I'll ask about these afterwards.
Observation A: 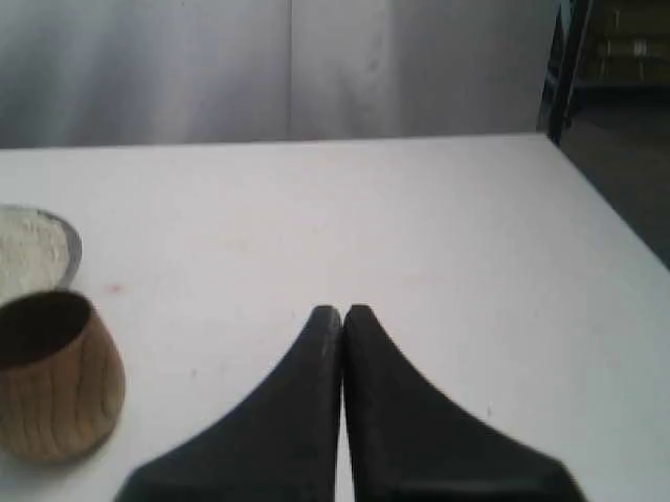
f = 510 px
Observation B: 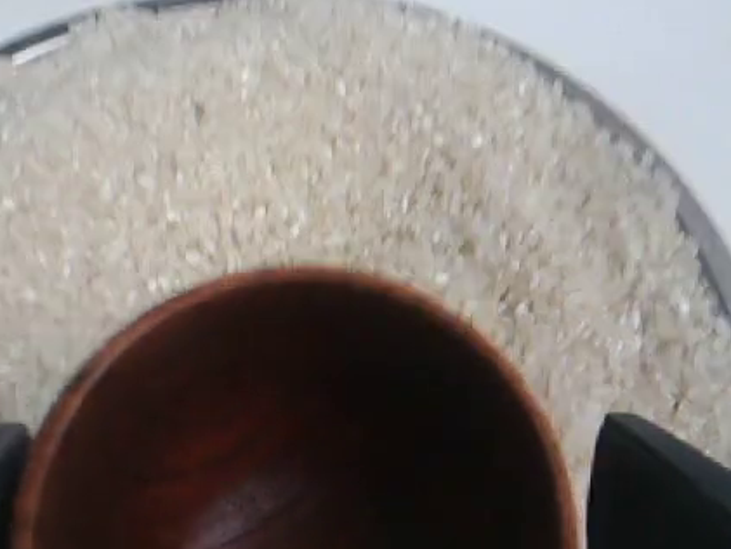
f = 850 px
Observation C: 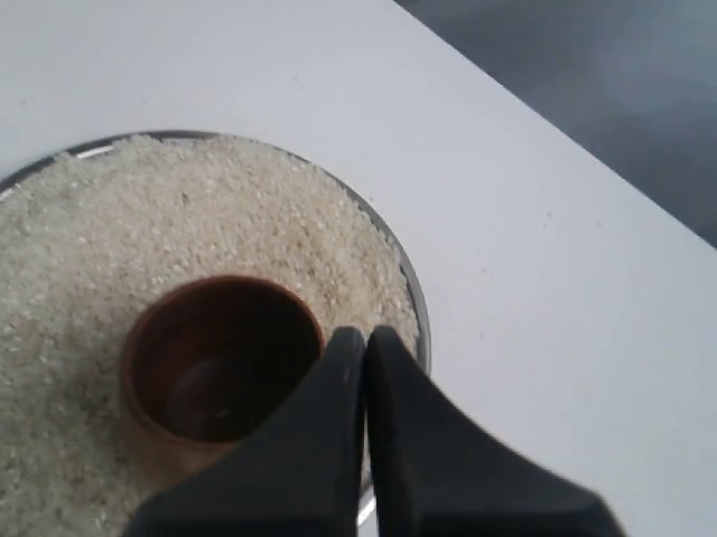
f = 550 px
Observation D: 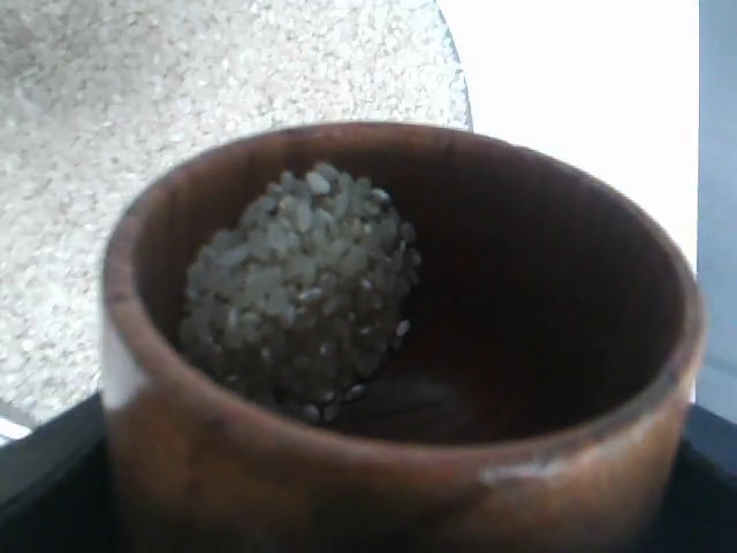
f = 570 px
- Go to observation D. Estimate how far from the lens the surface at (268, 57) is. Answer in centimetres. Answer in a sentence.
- The surface at (268, 57) lies at roughly 21.3 cm from the camera.
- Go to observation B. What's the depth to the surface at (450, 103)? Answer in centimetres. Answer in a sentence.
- The surface at (450, 103) has a depth from the camera of 21.8 cm.
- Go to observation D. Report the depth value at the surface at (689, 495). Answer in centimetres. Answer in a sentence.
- The distance from the camera to the surface at (689, 495) comes out to 7.4 cm.
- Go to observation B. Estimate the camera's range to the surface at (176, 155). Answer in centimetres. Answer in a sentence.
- Seen from the camera, the surface at (176, 155) lies at a depth of 21.0 cm.
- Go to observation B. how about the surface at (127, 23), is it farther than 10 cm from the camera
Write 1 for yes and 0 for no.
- 1
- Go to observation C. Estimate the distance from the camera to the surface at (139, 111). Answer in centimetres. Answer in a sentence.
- The estimated depth of the surface at (139, 111) from the camera is 34.7 cm.
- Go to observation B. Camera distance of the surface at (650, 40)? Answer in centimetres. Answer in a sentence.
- The surface at (650, 40) is at a depth of 28.8 cm.
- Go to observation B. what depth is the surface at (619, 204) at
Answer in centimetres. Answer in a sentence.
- From the look of it, the surface at (619, 204) is 20.6 cm from the camera.
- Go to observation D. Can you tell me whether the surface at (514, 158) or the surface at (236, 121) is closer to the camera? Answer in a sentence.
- When the surface at (514, 158) and the surface at (236, 121) are compared by distance to the camera, the closer is the surface at (514, 158).
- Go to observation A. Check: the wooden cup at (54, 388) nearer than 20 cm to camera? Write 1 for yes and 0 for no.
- 0
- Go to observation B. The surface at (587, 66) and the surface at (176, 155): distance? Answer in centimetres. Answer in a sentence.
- The 3D distance between the surface at (587, 66) and the surface at (176, 155) comes to 14.2 cm.
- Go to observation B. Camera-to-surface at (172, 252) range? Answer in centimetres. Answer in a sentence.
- The surface at (172, 252) sits 20.2 cm from the camera.
